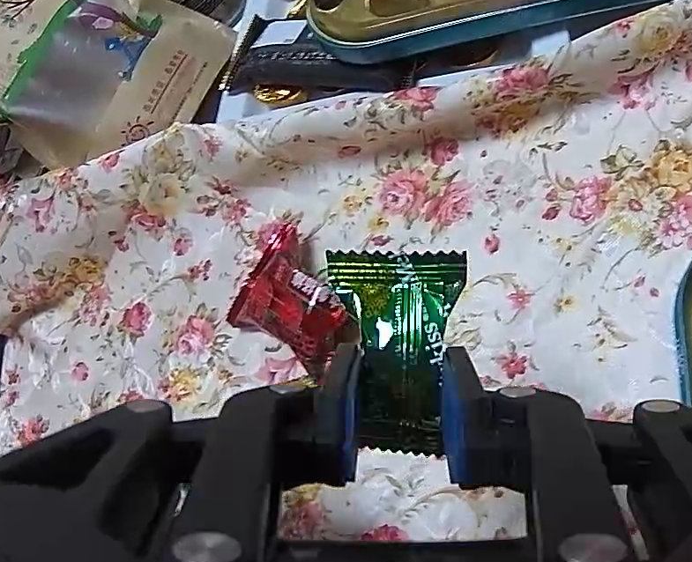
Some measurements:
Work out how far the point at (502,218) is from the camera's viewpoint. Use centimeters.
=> 33.1 cm
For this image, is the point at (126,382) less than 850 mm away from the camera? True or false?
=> True
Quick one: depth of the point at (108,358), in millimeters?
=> 424 mm
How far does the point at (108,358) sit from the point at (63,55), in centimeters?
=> 20.8 cm
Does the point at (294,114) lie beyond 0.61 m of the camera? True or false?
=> False
